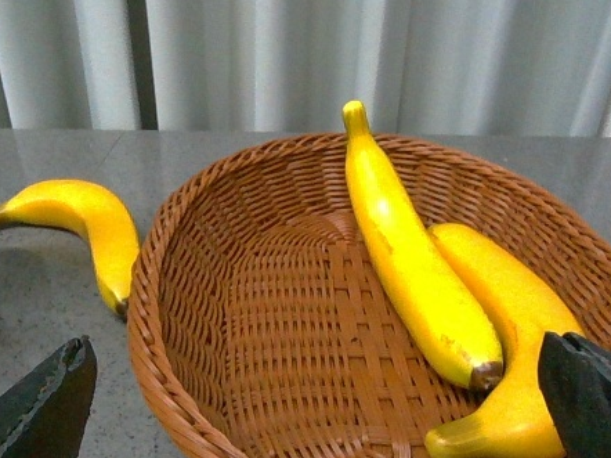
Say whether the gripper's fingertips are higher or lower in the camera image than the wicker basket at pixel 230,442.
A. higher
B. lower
A. higher
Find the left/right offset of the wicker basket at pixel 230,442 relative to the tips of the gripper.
1.7 centimetres to the left
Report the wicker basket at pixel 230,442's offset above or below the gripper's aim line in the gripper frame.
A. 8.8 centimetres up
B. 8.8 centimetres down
B. 8.8 centimetres down
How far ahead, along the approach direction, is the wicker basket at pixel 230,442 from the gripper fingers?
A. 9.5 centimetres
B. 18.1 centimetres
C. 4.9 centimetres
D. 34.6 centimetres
C. 4.9 centimetres
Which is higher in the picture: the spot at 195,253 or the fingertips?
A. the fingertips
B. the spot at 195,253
B. the spot at 195,253
